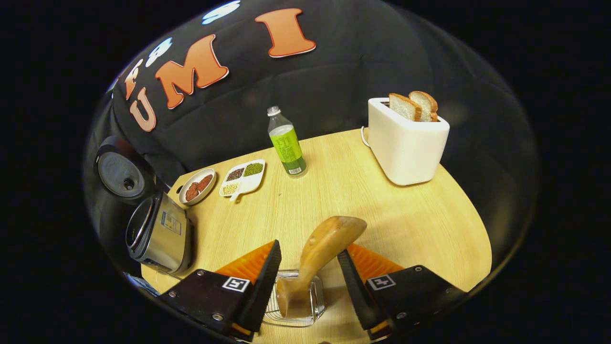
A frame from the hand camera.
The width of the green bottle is six centimetres.
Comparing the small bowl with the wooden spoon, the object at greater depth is the small bowl.
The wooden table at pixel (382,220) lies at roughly twenty-four centimetres from the camera.
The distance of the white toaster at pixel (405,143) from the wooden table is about sixteen centimetres.
